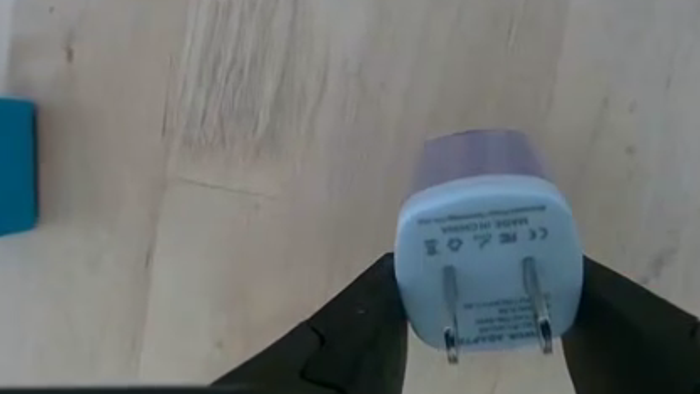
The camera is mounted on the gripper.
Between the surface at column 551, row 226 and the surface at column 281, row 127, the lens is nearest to the surface at column 551, row 226.
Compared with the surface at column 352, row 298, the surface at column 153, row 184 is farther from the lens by six centimetres.
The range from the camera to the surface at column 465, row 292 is nine centimetres.
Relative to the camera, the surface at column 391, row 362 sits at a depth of eight centimetres.
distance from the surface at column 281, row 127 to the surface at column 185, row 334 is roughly six centimetres
